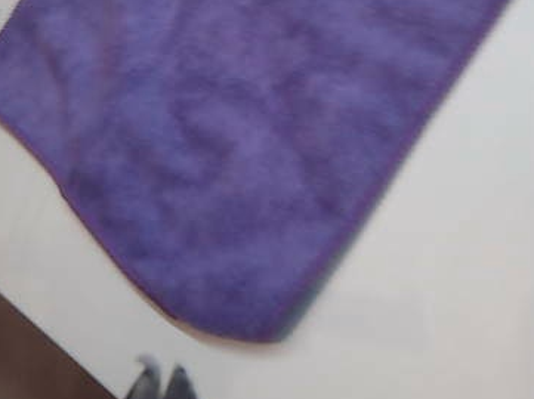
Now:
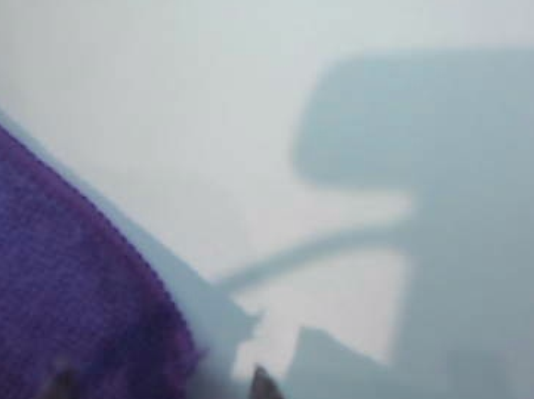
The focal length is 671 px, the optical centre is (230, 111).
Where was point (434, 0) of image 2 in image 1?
out of view
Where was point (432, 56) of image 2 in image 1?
out of view
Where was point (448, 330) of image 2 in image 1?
out of view
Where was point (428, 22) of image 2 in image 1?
out of view
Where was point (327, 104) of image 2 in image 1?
out of view
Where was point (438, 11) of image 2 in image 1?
out of view
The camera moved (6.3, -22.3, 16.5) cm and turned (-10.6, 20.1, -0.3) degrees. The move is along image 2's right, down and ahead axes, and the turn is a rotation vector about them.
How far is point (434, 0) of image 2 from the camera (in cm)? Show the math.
Match in image 1: out of view, so can't triangulate
Depth ≈ 13.0 cm
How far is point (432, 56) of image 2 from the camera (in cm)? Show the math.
Match in image 1: out of view, so can't triangulate
Depth ≈ 12.7 cm
